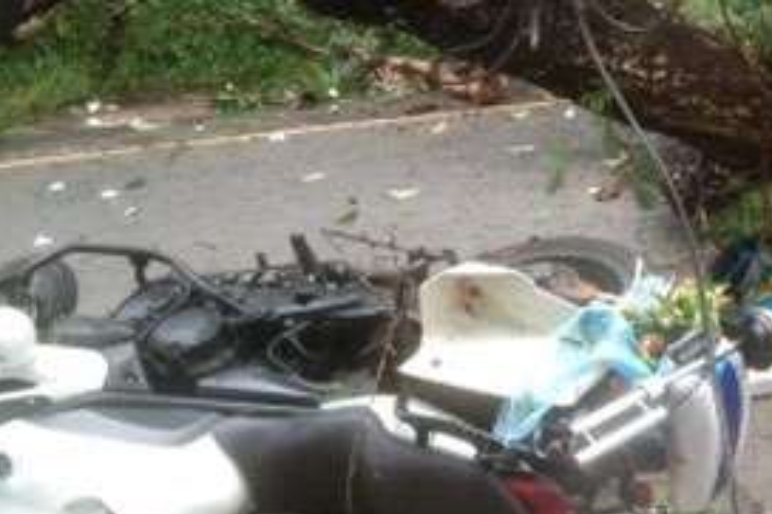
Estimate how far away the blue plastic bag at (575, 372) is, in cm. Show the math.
Edge pixels: (491, 427), (639, 341)
Physical span ≈ 36.4 cm
Span in the image = √((639 - 491)² + (427 - 341)²) = 171 px
Focal length ≈ 1600 px
Distance = focal length · physical span / span in the image = 1600 · 36.4 / 171 = 340.6 cm
